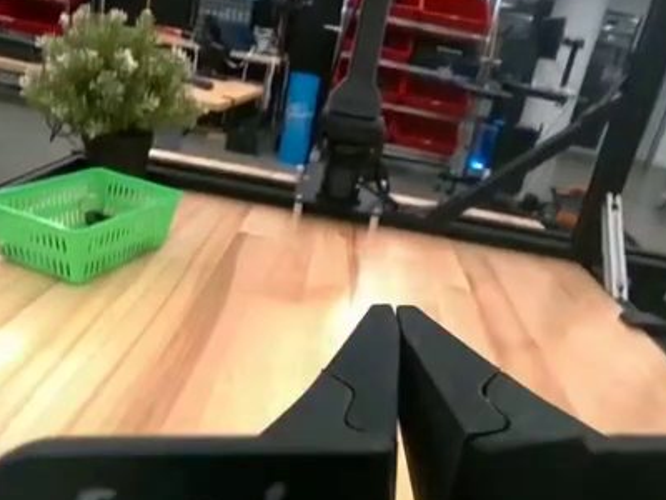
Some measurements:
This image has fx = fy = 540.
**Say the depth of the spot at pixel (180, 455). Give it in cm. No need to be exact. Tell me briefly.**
That's 4 centimetres.

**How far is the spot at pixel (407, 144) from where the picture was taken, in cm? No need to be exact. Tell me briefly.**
Approximately 483 centimetres.

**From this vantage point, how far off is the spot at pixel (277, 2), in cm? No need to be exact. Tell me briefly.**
Close to 459 centimetres.

